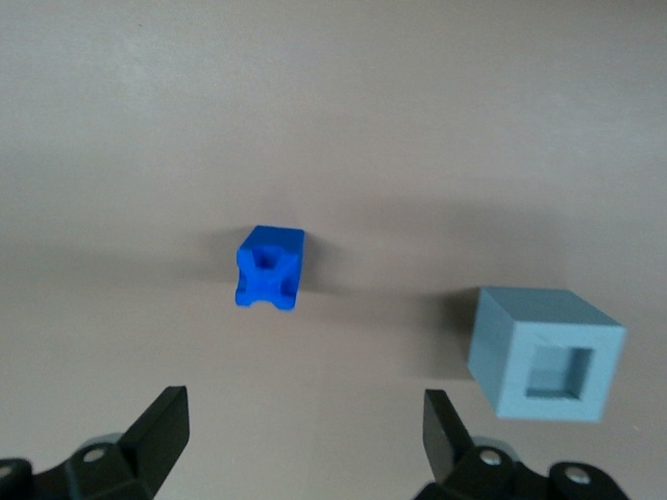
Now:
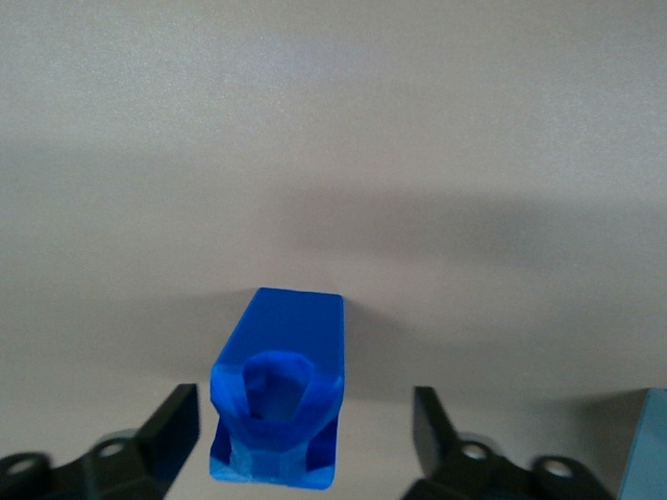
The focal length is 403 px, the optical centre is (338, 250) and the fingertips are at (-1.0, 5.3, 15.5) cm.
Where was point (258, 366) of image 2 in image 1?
[258, 251]
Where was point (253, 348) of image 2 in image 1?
[255, 244]
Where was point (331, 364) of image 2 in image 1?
[295, 251]
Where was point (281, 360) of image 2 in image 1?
[269, 250]
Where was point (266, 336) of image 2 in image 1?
[261, 241]
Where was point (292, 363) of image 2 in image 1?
[274, 251]
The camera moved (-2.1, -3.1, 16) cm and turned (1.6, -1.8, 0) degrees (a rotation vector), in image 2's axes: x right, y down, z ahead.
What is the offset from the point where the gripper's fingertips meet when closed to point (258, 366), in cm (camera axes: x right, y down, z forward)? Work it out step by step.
Match in image 1: (258, 251)
Lens distortion: small
With the camera's turn undone = (258, 251) rotated by (-1.6, 1.8, 0) degrees = (271, 262)
Disparity in y = 262 − 366 = -104 px
Pixels from centre = 262 − 250 = 12 px
Depth = (focal length × move down − pixels from centre × move ahead) / disparity = (403 × (-3.1) − 12 × 16) / (-104) = (-1249.3 − 192) / (-104) = -1441.3 / (-104) = 13.9 cm
Right of the camera = (x − centre x) × depth / focal length = (258 − 338) × 13.9 / 403 = -2.8 cm
Down from the camera = (y − centre y) × depth / focal length = (366 − 250) × 13.9 / 403 = 4.0 cm
From the fingertips = (right, down, depth) − fingertips = (-2.8, 4.0, 13.9) − (-1.0, 5.3, 15.5) = (-1.8, -1.3, -1.6) cm
Would closing now pinch that exact spot? maybe
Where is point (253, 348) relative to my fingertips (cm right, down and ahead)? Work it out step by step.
Match in image 1: (255, 244)
Lens distortion: small
With the camera's turn undone = (255, 244) rotated by (-1.6, 1.8, 0) degrees = (268, 255)
Disparity in y = 255 − 348 = -93 px
Pixels from centre = 255 − 250 = 5 px
Depth = (focal length × move down − pixels from centre × move ahead) / disparity = (403 × (-3.1) − 5 × 16) / (-93) = (-1249.3 − 80) / (-93) = -1329.3 / (-93) = 14.3 cm
Right of the camera = (x − centre x) × depth / focal length = (253 − 338) × 14.3 / 403 = -3.0 cm
Down from the camera = (y − centre y) × depth / focal length = (348 − 250) × 14.3 / 403 = 3.5 cm
From the fingertips = (right, down, depth) − fingertips = (-3.0, 3.5, 14.3) − (-1.0, 5.3, 15.5) = (-2.0, -1.8, -1.2) cm
Would closing now pinch that exact spot? no
